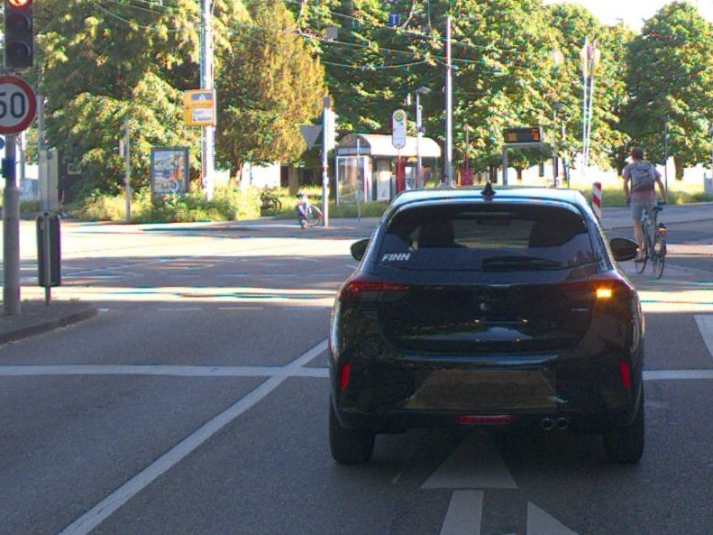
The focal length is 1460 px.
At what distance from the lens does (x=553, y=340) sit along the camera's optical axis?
23.7ft

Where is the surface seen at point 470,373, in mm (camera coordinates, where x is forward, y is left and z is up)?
(7201, -565, -495)

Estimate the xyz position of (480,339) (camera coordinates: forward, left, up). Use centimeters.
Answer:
(723, -61, -34)

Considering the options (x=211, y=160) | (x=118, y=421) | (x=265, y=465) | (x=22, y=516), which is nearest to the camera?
(x=22, y=516)

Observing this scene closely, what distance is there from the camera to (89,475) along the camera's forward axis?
7.78 meters

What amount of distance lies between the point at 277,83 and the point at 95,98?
286 inches

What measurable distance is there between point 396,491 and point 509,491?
0.59 metres

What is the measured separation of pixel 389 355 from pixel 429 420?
377 mm

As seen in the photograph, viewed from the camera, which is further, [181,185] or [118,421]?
[181,185]

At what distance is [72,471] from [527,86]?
6709 cm

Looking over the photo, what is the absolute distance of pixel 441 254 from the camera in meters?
7.43

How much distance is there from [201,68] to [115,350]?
48021 mm

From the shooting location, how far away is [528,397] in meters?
7.14

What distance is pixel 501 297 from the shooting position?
23.7 ft

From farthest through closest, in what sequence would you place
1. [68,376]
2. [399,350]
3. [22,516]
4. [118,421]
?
1. [68,376]
2. [118,421]
3. [399,350]
4. [22,516]

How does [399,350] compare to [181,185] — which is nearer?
[399,350]

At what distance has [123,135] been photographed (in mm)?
58259

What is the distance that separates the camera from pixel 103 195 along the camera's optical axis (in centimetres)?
5903

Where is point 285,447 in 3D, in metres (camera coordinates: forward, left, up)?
(8.46, 0.39, -0.97)

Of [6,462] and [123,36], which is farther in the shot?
[123,36]

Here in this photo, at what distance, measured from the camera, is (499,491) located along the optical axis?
714 centimetres

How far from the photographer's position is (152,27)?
185 feet

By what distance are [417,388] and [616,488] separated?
1084mm
